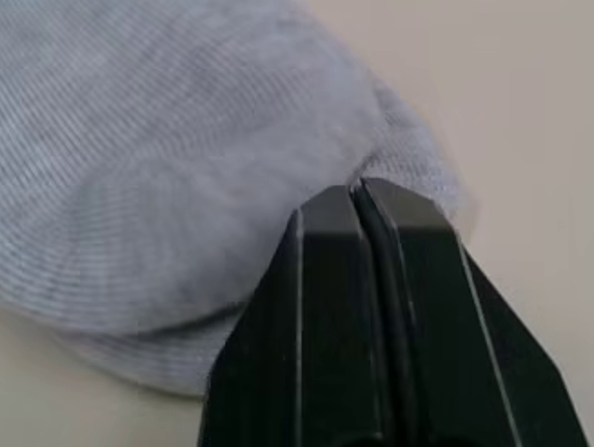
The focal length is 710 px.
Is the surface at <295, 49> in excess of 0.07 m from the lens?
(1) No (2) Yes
2

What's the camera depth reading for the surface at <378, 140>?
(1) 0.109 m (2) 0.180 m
1

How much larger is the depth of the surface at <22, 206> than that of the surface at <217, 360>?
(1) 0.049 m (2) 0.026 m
1

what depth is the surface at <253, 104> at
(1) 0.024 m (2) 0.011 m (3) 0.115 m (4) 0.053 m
3

